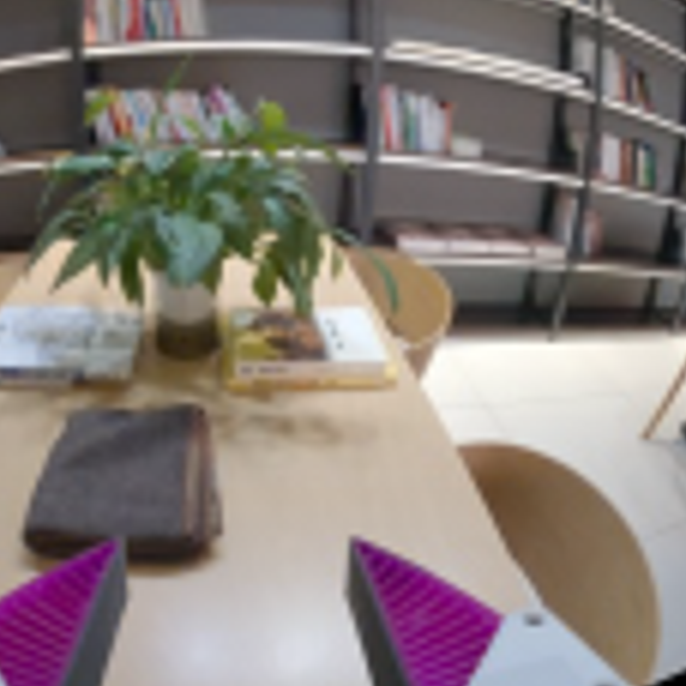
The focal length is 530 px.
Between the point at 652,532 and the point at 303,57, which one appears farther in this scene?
the point at 303,57

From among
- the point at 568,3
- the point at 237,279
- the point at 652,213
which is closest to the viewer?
the point at 237,279

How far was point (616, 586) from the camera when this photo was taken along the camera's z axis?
1.643 feet

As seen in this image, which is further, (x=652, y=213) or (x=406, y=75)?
(x=652, y=213)

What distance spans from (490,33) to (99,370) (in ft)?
7.26

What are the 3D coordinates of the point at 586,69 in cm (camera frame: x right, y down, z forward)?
(118.4, -120.4, 196.0)

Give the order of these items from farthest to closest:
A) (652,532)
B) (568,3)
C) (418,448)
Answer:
(568,3)
(652,532)
(418,448)

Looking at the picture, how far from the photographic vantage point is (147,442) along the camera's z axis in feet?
1.66

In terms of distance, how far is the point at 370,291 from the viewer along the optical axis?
116.9cm

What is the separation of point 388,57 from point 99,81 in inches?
44.34

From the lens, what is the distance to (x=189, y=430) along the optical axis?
1.738 feet

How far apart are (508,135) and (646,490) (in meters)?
1.65

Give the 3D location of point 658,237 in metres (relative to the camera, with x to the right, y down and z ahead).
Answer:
(2.021, -0.627, 2.786)

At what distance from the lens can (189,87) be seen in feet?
6.12

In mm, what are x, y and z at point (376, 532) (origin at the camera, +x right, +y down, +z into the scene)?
(38, 184, 496)

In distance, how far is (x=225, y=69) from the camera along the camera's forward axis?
1866 mm

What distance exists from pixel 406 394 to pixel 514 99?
80.48 inches

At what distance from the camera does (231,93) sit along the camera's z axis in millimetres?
1918

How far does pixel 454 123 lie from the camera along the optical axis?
2.19m

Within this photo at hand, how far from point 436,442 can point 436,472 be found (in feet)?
0.17

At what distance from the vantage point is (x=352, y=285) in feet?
3.32

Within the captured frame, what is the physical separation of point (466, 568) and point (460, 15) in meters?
2.22
